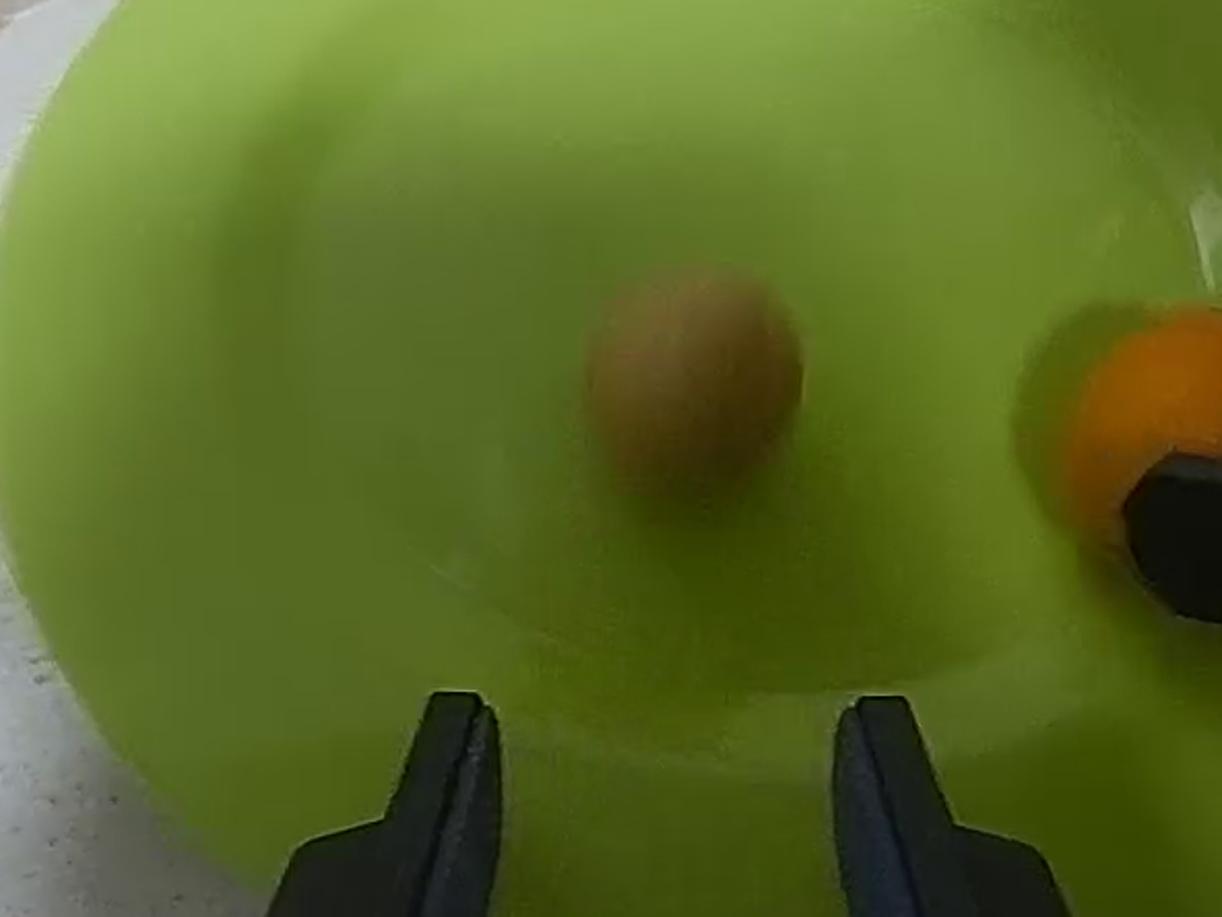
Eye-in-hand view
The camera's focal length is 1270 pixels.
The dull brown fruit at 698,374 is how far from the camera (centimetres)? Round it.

around 15 centimetres

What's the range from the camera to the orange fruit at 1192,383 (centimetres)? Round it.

around 14 centimetres

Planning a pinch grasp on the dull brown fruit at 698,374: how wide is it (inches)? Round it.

around 1 inch

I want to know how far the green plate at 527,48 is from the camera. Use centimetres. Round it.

around 20 centimetres

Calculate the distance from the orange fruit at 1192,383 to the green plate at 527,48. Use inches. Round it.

around 5 inches

